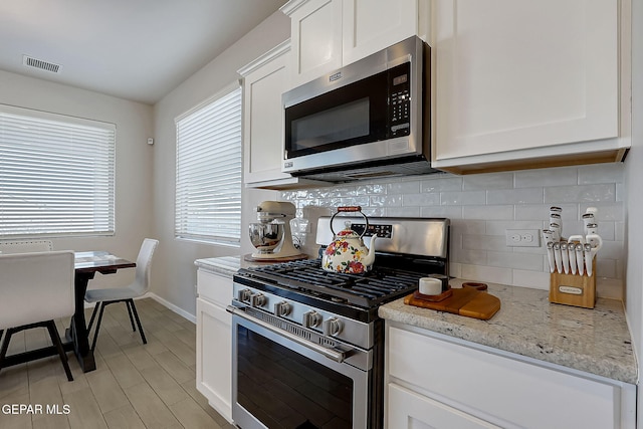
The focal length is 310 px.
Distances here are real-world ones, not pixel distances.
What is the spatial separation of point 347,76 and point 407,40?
0.29 m

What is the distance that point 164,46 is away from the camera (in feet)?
9.46

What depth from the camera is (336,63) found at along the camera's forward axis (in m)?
1.45

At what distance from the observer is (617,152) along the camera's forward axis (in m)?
0.93

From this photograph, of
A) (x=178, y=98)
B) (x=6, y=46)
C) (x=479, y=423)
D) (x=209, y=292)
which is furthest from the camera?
(x=178, y=98)

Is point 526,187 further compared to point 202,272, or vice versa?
point 202,272

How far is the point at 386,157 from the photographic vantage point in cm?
122

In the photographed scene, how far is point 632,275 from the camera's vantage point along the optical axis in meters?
0.79

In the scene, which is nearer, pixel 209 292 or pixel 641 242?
pixel 641 242

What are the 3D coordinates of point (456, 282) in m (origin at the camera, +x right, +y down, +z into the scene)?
(0.57, 0.29, 1.31)

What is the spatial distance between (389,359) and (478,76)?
0.98m

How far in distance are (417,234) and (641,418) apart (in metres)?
0.91

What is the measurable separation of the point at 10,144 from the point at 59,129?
489 millimetres

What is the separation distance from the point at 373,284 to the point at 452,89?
0.77 meters

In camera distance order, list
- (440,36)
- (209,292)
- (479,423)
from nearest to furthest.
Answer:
1. (479,423)
2. (440,36)
3. (209,292)

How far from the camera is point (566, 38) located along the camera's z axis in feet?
2.96

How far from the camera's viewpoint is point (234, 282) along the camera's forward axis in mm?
1553

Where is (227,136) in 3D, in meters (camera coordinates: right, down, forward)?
(-0.92, -0.77, 3.06)

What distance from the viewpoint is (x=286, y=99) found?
1.66 metres

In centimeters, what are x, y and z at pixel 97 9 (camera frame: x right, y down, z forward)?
(-167, -153, 233)

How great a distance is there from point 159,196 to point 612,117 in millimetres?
4589

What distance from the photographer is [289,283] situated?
1262 millimetres

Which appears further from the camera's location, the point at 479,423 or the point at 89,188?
the point at 89,188
